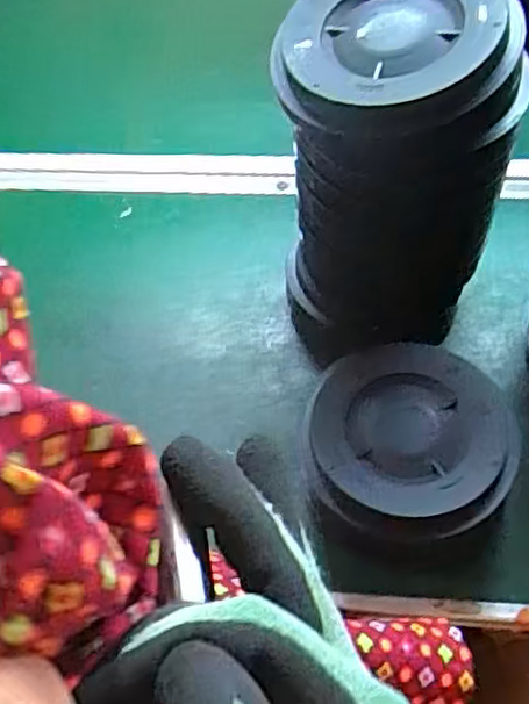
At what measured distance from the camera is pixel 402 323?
0.50m

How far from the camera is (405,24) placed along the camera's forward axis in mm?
356

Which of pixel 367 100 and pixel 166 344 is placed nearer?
pixel 367 100

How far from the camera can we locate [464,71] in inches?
12.87

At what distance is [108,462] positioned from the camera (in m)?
0.20

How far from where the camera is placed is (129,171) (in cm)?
64.0

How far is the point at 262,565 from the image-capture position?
22.0 centimetres

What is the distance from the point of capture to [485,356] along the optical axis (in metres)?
0.51

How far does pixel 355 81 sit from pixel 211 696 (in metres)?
0.27

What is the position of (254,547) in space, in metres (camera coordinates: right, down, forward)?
(-0.003, 0.058, 0.222)

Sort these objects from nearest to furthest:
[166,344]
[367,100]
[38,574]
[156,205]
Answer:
1. [38,574]
2. [367,100]
3. [166,344]
4. [156,205]

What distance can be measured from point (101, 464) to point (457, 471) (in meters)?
0.25

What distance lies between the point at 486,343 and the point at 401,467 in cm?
15.7

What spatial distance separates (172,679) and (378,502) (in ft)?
0.74

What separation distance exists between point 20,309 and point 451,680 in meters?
0.25

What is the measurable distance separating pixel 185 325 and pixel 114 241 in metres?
0.11

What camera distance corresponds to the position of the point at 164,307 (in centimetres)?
55.8

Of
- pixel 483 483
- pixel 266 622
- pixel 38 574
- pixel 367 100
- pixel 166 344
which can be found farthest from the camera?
pixel 166 344

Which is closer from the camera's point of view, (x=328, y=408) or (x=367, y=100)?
(x=367, y=100)

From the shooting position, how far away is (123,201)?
0.62 m

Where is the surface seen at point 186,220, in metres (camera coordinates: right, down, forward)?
(-0.064, -0.109, 0.605)

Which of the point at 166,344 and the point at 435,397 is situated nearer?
the point at 435,397

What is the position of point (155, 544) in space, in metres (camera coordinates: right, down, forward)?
(-0.031, 0.054, 0.209)
